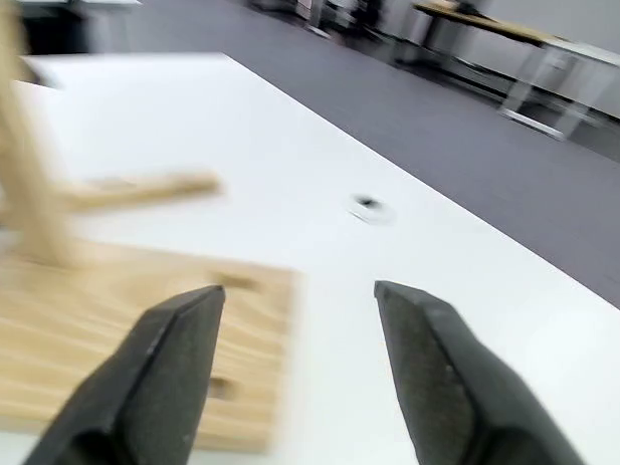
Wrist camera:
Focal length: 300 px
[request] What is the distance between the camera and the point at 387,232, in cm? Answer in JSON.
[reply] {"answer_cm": 36.8}
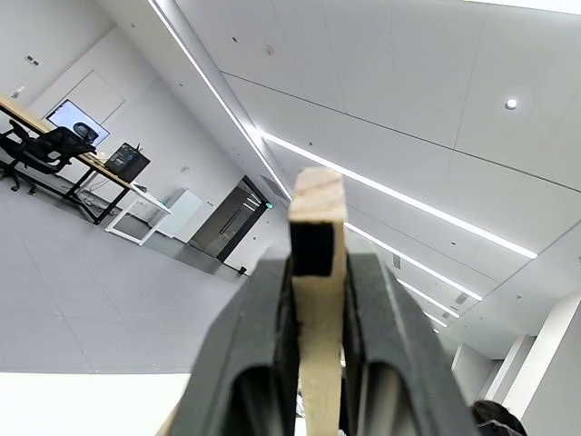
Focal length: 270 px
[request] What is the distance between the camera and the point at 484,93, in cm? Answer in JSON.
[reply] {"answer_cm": 176.7}
